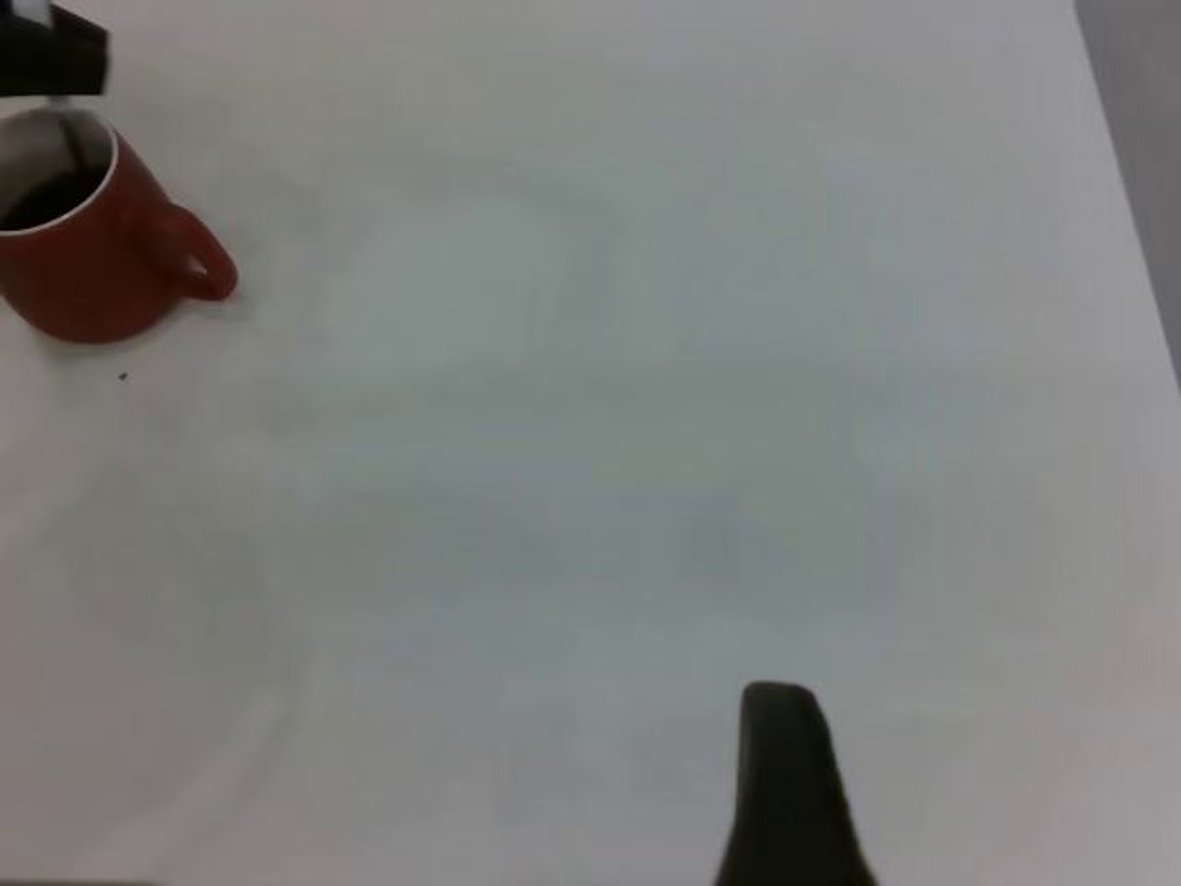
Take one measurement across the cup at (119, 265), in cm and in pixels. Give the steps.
Physical size ≈ 10.5 cm
Edges: (119, 133), (119, 340)
Size in the image = 340 - 133 = 207 px
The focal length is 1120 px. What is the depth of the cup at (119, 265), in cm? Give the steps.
Distance from the camera = focal length * physical size / size in the image = 1120 * 10.5 / 207 = 56.8 cm
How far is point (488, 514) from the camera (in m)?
0.525
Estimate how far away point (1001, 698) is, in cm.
47.5
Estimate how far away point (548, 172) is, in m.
0.628
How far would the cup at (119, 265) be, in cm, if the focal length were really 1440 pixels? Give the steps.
Distance from the camera = focal length * physical size / size in the image = 1440 * 10.5 / 207 = 73.0 cm
